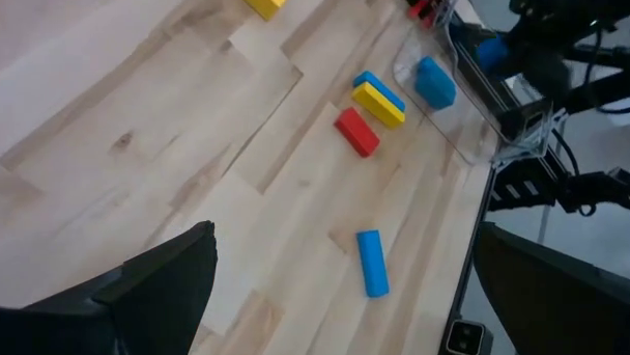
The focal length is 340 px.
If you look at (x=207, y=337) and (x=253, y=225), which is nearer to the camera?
(x=207, y=337)

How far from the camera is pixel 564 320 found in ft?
0.23

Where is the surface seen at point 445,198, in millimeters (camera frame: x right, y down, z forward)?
(200, 33, 513)

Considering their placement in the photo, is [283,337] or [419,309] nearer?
[283,337]

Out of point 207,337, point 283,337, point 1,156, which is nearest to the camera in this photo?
point 1,156

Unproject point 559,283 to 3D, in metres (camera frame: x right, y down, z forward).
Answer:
(0.053, 0.023, 0.072)

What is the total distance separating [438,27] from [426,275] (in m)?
0.41

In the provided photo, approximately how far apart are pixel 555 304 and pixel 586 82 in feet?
2.08

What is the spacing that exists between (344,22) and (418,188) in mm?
256

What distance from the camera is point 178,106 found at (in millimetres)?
317

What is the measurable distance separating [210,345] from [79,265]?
0.12 metres

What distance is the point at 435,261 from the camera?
473 mm

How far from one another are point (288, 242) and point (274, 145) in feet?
0.34

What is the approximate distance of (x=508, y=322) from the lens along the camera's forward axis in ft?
0.29

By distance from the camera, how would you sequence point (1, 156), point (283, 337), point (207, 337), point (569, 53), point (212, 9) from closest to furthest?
1. point (1, 156)
2. point (207, 337)
3. point (283, 337)
4. point (212, 9)
5. point (569, 53)

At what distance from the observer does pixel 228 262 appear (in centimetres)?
31.4

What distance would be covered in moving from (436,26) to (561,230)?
2.47m

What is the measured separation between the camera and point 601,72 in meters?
0.53

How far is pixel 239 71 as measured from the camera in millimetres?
360

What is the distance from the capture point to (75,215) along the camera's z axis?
25.6cm

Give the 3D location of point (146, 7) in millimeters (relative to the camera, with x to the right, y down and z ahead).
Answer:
(-160, -161, 318)

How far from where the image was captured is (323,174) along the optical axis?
395 millimetres

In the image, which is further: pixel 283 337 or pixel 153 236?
pixel 283 337
